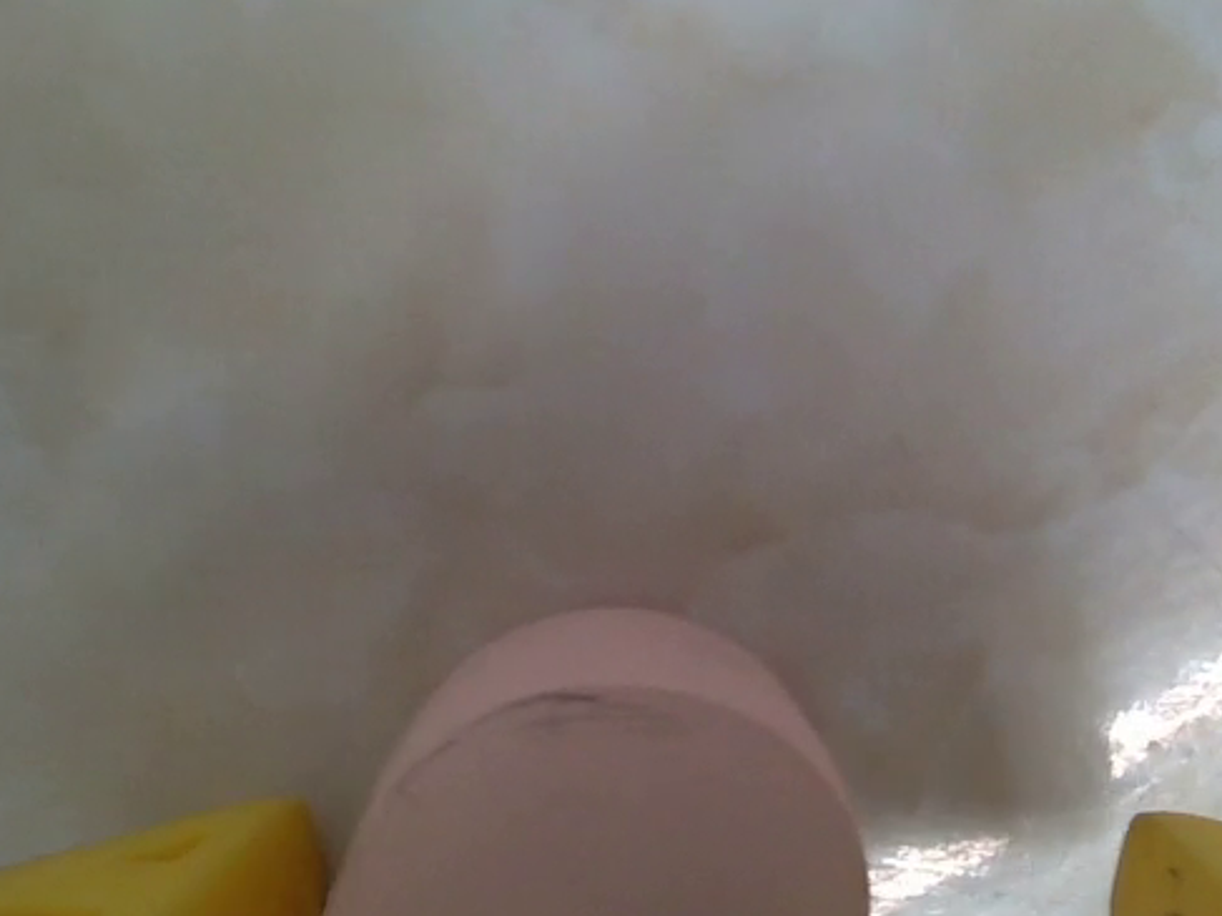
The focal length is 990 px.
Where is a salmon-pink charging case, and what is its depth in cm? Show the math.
Pixel: (603, 889)
Opposite edges: (350, 850), (861, 850)
Size in the image = 861 − 350 = 511 px
True size ≈ 3.8 cm
Distance from the camera = focal length × true size ÷ size in the image = 990 × 3.8 ÷ 511 = 7.4 cm
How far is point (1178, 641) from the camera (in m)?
0.100
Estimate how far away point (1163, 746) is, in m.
0.103
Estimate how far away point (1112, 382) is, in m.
0.094
